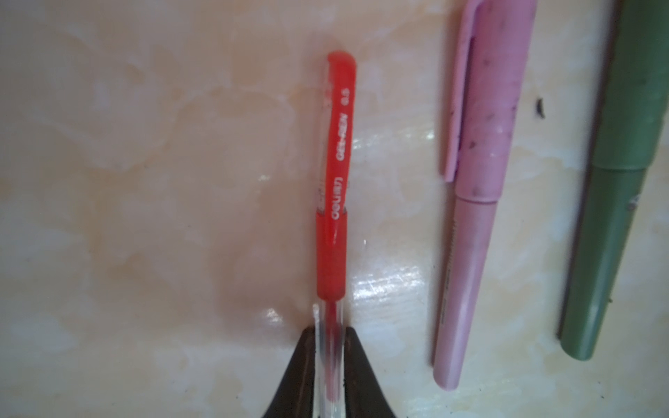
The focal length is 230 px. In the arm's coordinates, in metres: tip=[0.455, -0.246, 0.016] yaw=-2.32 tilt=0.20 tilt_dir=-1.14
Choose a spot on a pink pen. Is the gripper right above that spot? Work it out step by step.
Pink pen: pixel (477, 181)
Spot straight below the gripper: (327, 338)
Gap right in the picture ≈ 0.047 m
Gap up in the picture ≈ 0.061 m
Picture right, in the arm's axes = (cos(yaw), sin(yaw)) = (cos(-2.32), sin(-2.32)) = (-0.681, -0.732)
Picture up, in the arm's axes = (-sin(yaw), cos(yaw)) = (0.732, -0.681)
Move = gap right × picture right + gap up × picture up = 0.047 × (-0.681, -0.732) + 0.061 × (0.732, -0.681) = (0.013, -0.076) m
Goal = tip + move = (0.455, -0.246) + (0.013, -0.076) = (0.468, -0.322) m
Distance to move = √(0.013² + (-0.076)²) = 0.077 m
Lined up (within 0.02 m)? 0.077 ≥ 0.02, so no
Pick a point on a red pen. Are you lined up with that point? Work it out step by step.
Red pen: pixel (335, 181)
Spot straight below the gripper: (327, 338)
Gap right in the picture ≈ 0.002 m
Gap up in the picture ≈ 0.061 m
Picture right, in the arm's axes = (cos(yaw), sin(yaw)) = (cos(-2.32), sin(-2.32)) = (-0.681, -0.732)
Picture up, in the arm's axes = (-sin(yaw), cos(yaw)) = (0.732, -0.681)
Move = gap right × picture right + gap up × picture up = 0.002 × (-0.681, -0.732) + 0.061 × (0.732, -0.681) = (0.043, -0.043) m
Goal = tip + move = (0.455, -0.246) + (0.043, -0.043) = (0.498, -0.289) m
Distance to move = √(0.043² + (-0.043)²) = 0.061 m
Lined up (within 0.02 m)? 0.061 ≥ 0.02, so no
